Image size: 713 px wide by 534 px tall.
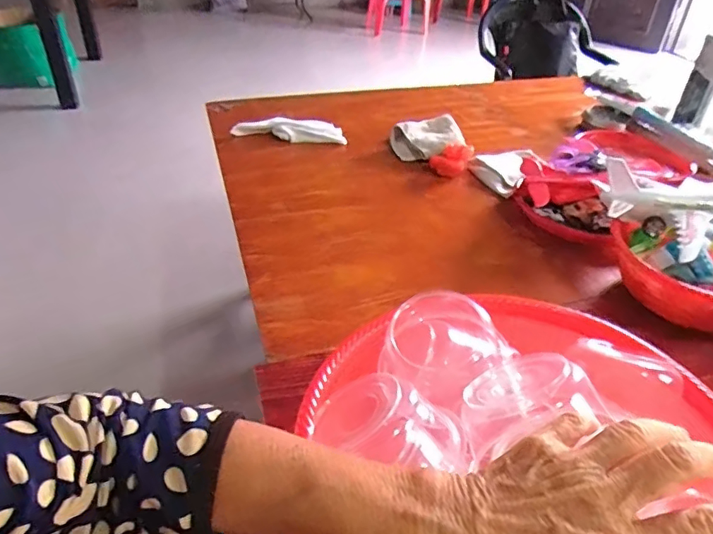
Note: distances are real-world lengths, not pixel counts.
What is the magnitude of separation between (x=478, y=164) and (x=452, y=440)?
0.75 metres

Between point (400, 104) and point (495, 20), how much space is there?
0.84 metres

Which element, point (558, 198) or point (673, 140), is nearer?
point (558, 198)

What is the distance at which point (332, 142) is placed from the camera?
1143 millimetres

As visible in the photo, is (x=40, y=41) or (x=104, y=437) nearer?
(x=104, y=437)

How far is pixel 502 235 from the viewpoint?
2.860 feet

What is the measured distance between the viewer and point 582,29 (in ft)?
6.42

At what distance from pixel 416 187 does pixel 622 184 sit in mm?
386

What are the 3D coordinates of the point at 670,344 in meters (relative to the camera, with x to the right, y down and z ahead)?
(0.395, 0.097, 0.668)

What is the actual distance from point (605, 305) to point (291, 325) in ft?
1.42

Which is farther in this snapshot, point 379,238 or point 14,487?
point 379,238

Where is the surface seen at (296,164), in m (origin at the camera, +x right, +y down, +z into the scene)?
(-0.123, -0.209, 1.072)

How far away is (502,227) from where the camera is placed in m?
0.89

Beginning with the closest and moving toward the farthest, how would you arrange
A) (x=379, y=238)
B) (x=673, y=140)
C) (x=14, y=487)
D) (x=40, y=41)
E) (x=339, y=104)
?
(x=14, y=487) < (x=379, y=238) < (x=673, y=140) < (x=339, y=104) < (x=40, y=41)

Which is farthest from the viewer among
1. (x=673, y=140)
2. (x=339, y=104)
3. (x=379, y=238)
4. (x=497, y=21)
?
(x=497, y=21)

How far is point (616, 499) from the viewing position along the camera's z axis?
23.5 cm

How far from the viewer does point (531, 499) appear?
24.3 centimetres

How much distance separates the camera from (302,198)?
0.95 m

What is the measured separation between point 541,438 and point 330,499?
10.9 centimetres

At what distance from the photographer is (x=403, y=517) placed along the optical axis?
24.4 cm

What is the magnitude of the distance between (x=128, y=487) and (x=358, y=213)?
71.1cm

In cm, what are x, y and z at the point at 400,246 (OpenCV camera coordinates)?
(6.9, -3.2, 82.7)

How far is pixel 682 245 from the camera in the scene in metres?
0.66
